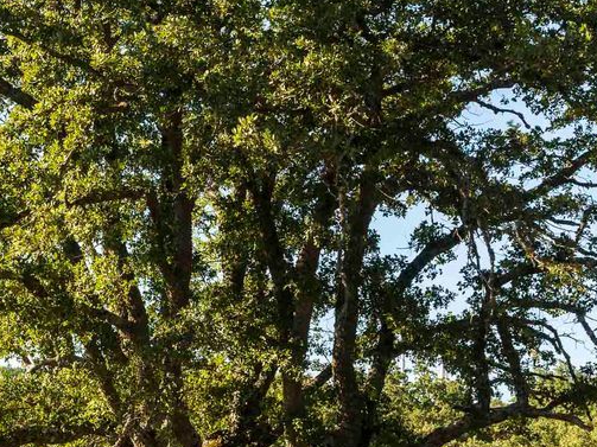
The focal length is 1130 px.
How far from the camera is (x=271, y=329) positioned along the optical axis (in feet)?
45.3

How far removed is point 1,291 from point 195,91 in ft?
10.3

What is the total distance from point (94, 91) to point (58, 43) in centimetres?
83

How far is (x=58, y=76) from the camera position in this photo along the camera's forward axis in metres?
12.6

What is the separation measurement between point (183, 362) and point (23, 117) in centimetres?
344

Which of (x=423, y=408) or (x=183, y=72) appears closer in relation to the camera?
(x=183, y=72)

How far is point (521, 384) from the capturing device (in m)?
15.0

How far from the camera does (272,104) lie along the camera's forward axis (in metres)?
12.6

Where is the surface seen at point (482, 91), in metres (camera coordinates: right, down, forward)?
(2.17, -1.56, 14.12)

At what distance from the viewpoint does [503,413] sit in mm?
14788

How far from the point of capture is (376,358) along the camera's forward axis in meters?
15.1

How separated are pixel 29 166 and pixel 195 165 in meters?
1.99

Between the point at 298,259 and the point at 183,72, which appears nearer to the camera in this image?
the point at 183,72

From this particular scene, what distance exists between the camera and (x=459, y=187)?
13006 millimetres

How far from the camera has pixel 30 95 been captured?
13881 millimetres

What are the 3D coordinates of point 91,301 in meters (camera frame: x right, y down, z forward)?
(-2.42, 0.92, 13.08)

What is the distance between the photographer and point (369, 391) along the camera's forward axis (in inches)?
591

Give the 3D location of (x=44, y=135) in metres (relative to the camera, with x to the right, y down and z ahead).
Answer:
(-2.84, -0.99, 12.47)

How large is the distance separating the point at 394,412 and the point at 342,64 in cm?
586

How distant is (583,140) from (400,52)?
100 inches

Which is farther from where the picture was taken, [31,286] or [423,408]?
[423,408]
